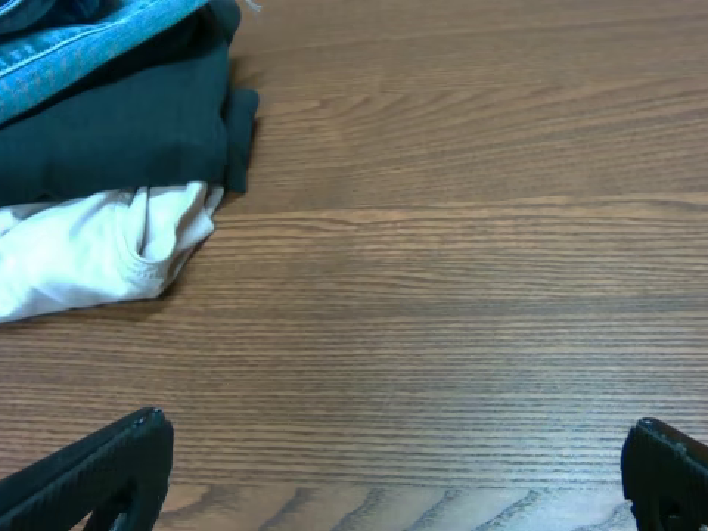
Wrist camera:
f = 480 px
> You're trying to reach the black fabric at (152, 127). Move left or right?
left
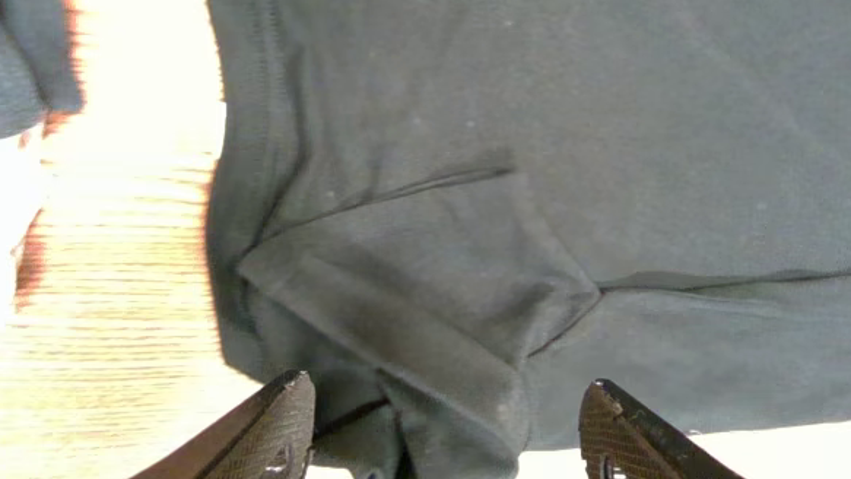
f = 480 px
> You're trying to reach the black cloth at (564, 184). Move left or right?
right
